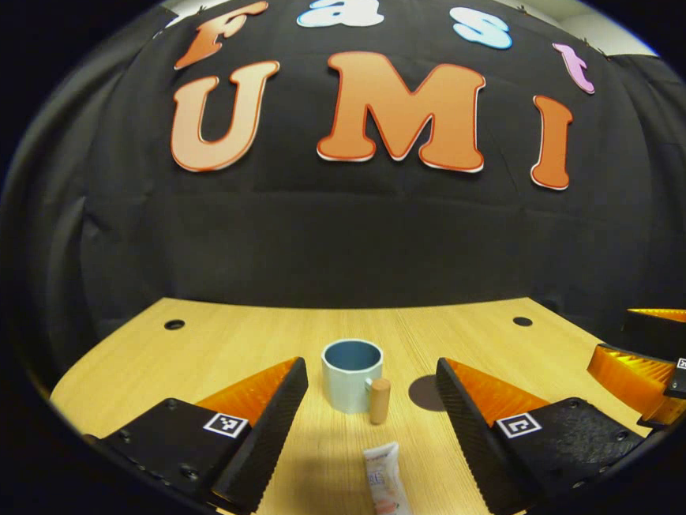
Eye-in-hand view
the spot at (x=444, y=103)-the spot at (x=555, y=269) closer to camera	the spot at (x=444, y=103)
the spot at (x=356, y=285)-the spot at (x=388, y=169) closer to camera	the spot at (x=388, y=169)
distance from camera to the spot at (x=466, y=224)	21 inches
